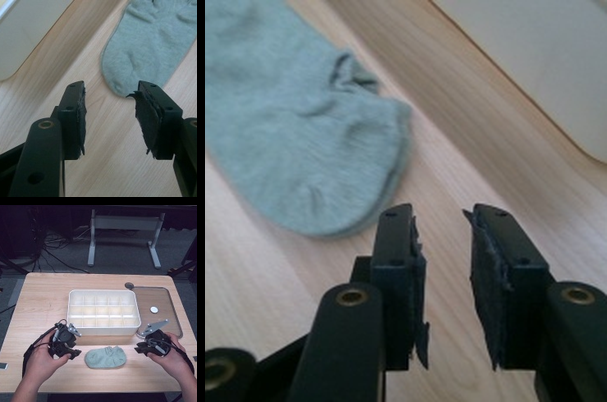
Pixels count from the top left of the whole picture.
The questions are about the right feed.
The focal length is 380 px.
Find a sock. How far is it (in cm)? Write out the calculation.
Position in the image: (287, 131)
Edge pixels: (221, 169), (335, 47)
Size in pixels = √((335 − 221)² + (169 − 47)²) = 167 px
True size ≈ 8.2 cm
Depth = focal length × true size ÷ size in pixels = 380 × 8.2 ÷ 167 = 18.7 cm
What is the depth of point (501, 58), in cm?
17.6
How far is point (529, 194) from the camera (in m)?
0.172
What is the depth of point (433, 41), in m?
0.196
